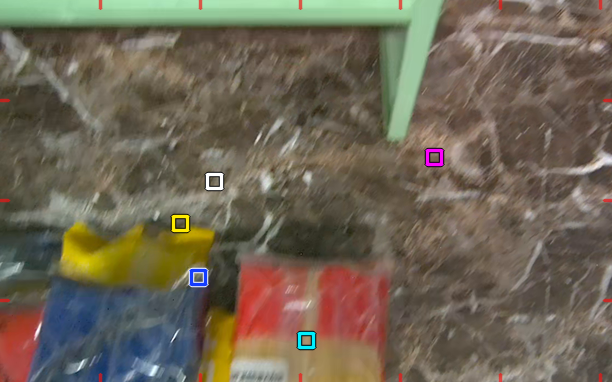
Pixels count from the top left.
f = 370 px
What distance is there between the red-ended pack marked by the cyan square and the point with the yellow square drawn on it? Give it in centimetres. Best guess: 13.9 cm.
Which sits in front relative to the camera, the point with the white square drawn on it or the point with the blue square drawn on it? the point with the blue square drawn on it
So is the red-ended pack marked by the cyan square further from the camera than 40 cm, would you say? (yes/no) no
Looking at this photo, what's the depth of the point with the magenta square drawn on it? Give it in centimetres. Looks like 27.7 cm.
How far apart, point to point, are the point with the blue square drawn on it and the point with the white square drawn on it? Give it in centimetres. approx 9.9 cm
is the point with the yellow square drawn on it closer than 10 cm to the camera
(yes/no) no
